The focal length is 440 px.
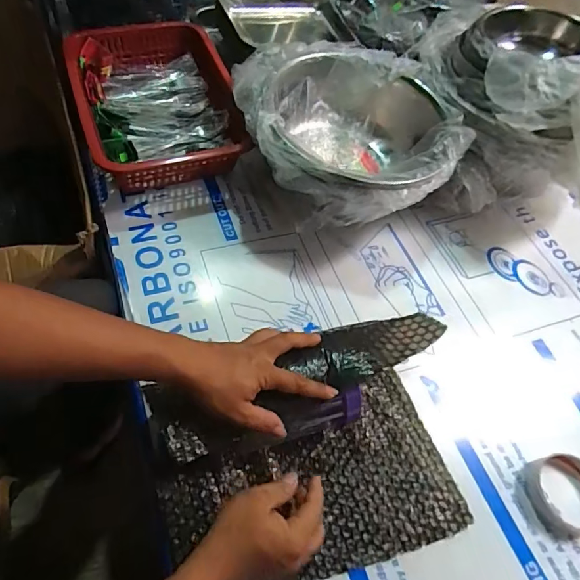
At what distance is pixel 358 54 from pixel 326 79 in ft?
0.201

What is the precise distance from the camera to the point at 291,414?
1.549 feet

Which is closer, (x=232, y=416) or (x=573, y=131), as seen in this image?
(x=232, y=416)

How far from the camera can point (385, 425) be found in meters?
0.574

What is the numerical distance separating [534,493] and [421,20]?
0.771 m

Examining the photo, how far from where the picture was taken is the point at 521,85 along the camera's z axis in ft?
1.991

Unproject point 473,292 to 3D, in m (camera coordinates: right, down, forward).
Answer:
(0.265, 0.001, 0.708)

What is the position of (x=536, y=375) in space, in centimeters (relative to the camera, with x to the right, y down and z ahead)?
(32.2, 11.2, 65.6)

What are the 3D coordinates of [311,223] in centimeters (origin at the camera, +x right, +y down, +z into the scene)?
(2.5, -9.9, 64.9)

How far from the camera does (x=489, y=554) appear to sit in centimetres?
52.8

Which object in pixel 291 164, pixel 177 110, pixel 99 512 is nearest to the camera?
pixel 291 164

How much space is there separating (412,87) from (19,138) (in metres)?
0.884

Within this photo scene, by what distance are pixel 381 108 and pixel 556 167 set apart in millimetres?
258

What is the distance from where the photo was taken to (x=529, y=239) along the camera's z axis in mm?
781

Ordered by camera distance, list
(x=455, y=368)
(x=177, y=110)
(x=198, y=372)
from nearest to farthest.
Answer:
(x=198, y=372), (x=455, y=368), (x=177, y=110)

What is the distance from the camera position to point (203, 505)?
1.551ft

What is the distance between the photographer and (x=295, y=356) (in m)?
0.483

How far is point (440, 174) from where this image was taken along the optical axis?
616 millimetres

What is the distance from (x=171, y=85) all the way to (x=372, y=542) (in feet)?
2.374

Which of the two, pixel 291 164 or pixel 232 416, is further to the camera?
pixel 291 164

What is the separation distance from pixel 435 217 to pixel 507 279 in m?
0.142

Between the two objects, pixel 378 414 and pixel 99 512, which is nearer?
pixel 378 414

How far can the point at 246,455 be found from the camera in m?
0.512
